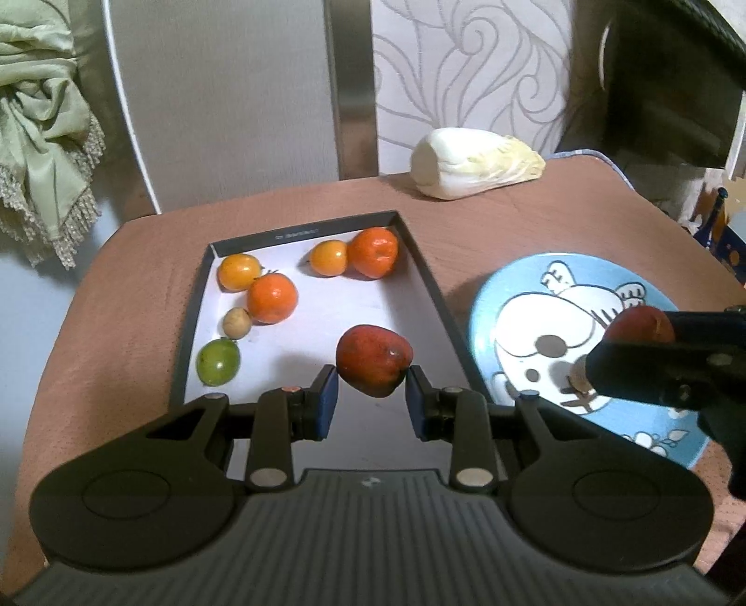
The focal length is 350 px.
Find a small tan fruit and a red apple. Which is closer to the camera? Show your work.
Small tan fruit: pixel (236, 322), depth ≈ 24.3 cm
Red apple: pixel (374, 366), depth ≈ 14.5 cm
Compare the depths: 14.5 < 24.3
Closer to the camera: red apple
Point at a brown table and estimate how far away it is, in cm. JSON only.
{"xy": [513, 218], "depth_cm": 36.5}
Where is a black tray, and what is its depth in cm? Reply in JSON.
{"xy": [422, 260], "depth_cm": 25.2}
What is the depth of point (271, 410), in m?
0.090
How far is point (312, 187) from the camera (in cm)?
43.9
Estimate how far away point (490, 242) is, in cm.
33.4
